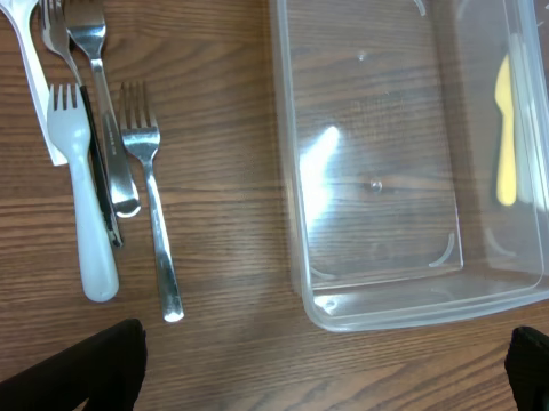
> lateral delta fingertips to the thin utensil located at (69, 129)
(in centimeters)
18.1 cm to the left.
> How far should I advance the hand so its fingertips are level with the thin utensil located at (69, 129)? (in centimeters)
Approx. 18.4 cm.
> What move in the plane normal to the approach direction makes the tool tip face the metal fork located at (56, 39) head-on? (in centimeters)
19.7 cm to the left, 6.4 cm up.
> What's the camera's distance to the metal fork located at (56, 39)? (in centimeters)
Approx. 26.8 cm.
